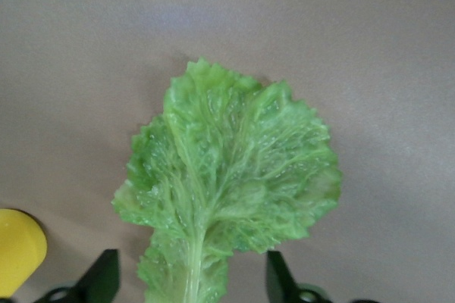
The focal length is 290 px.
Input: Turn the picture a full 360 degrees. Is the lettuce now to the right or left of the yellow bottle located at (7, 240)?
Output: Right
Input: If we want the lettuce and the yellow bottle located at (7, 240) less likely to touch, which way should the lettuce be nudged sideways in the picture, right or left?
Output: Right
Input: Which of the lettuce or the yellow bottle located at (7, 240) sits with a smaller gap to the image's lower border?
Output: The yellow bottle
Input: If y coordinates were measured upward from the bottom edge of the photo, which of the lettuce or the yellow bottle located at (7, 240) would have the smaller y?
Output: The yellow bottle
